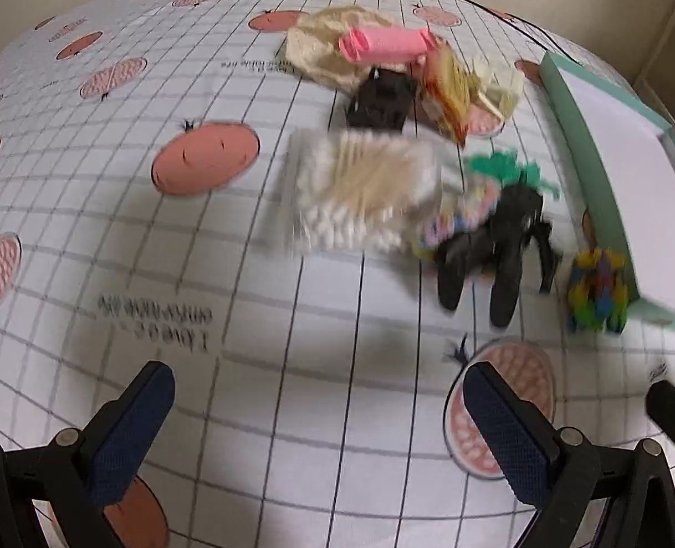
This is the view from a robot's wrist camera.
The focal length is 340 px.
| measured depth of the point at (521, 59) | 298 millimetres |
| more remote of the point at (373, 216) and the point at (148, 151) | The point at (148, 151) |
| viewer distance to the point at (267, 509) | 115 millimetres |
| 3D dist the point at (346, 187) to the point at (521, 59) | 335 millimetres |
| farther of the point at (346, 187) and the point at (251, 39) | The point at (251, 39) |
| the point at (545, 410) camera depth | 139 millimetres |
